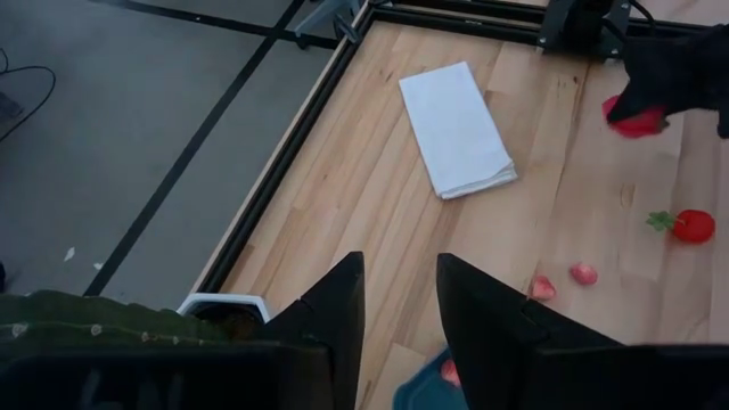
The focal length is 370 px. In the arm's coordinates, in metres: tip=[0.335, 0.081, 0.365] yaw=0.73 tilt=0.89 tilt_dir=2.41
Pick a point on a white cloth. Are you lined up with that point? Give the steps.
White cloth: at (469, 164)
Spot straight below the gripper: (419, 387)
Error right in the picture ≈ 0.093 m
Error up in the picture ≈ 0.286 m
Picture right, in the arm's axes = (cos(yaw), sin(yaw)) = (cos(0.73), sin(0.73)) = (0.745, 0.667)
Picture up, in the arm's axes = (-sin(yaw), cos(yaw)) = (-0.667, 0.745)
Move = error right * picture right + error up * picture up = 0.093 * (0.745, 0.667) + 0.286 * (-0.667, 0.745) = (-0.121, 0.275) m
New position = tip + move = (0.335, 0.081) + (-0.121, 0.275) = (0.214, 0.356) m
Distance to move = sqrt((-0.121)^2 + 0.275^2) = 0.300 m
Lined up (within 0.02 m)? 0.300 >= 0.02, so no
